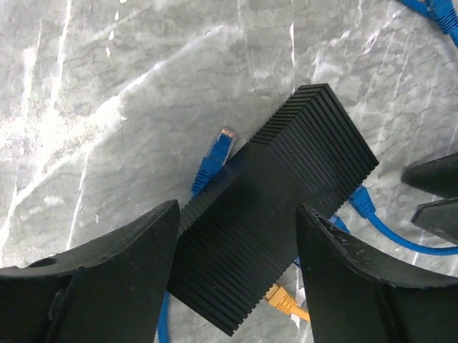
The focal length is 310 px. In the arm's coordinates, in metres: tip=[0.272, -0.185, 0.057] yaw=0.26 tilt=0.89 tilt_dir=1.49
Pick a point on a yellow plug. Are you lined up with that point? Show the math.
Yellow plug: at (278, 296)
Going straight down, the gripper lands at: (227, 205)
Error right in the image ≈ 0.038 m
Error up in the image ≈ -0.063 m
Image right, in the arm's axes = (cos(yaw), sin(yaw)) = (cos(0.26), sin(0.26)) = (0.966, 0.257)
Image up, in the arm's axes = (-sin(yaw), cos(yaw)) = (-0.257, 0.966)
Move = error right · image right + error up · image up = 0.038 · (0.966, 0.257) + (-0.063) · (-0.257, 0.966) = (0.053, -0.051) m
New position = tip + move = (0.272, -0.185) + (0.053, -0.051) = (0.325, -0.236) m
Length of the move = √(0.053² + (-0.051)²) = 0.074 m
Lined up (within 0.02 m)? 0.074 ≥ 0.02, so no
